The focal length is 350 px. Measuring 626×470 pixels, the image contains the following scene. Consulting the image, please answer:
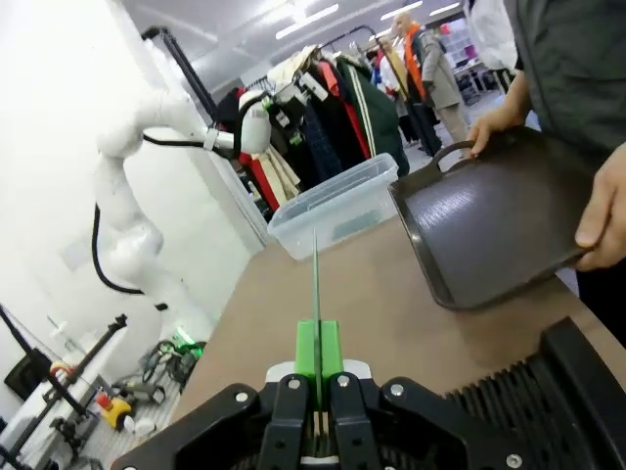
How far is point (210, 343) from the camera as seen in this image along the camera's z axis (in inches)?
26.62

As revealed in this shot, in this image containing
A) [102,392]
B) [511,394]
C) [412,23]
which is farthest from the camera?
[412,23]

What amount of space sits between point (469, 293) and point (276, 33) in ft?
17.302

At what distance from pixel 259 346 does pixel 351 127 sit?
151.8 centimetres

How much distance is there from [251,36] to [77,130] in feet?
10.453

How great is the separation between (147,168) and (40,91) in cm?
104.5

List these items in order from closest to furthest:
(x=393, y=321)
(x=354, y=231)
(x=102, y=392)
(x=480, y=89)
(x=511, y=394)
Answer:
1. (x=511, y=394)
2. (x=393, y=321)
3. (x=354, y=231)
4. (x=102, y=392)
5. (x=480, y=89)

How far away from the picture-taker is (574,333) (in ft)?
0.730

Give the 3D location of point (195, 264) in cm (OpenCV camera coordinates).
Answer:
(-73.8, 13.8, 211.4)

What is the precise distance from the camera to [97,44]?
5.375ft

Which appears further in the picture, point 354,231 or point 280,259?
point 280,259

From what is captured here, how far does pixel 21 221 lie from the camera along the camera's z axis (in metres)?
1.919

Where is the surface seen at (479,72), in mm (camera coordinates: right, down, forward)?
(3517, -3592, 6325)

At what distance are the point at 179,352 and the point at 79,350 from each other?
592 millimetres

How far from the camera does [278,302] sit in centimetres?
69.2

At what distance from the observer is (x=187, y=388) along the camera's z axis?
0.556 m

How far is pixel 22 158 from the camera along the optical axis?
5.980ft

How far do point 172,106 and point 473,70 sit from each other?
24.437 ft

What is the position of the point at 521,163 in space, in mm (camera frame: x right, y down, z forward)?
(323, -123, 473)

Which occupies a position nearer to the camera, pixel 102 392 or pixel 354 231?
pixel 354 231

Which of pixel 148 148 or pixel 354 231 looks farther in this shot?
pixel 148 148

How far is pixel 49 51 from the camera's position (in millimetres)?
1620

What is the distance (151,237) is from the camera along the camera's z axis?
3.101ft
